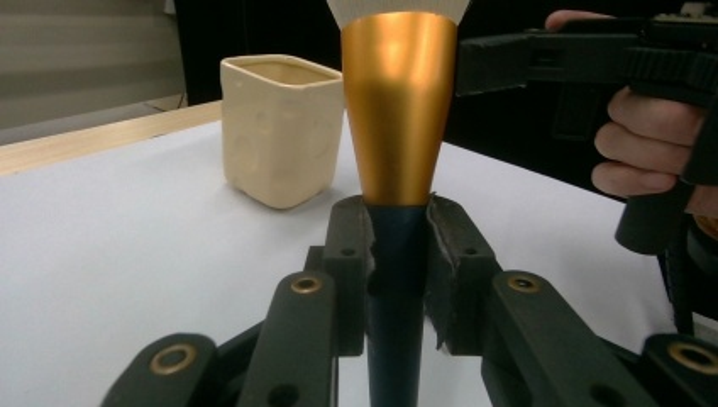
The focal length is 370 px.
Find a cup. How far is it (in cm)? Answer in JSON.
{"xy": [283, 92], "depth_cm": 25.4}
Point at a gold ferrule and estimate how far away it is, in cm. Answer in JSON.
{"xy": [397, 44], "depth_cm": 7.6}
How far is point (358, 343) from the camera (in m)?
0.070
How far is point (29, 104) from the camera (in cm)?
117.7
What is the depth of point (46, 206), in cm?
26.7
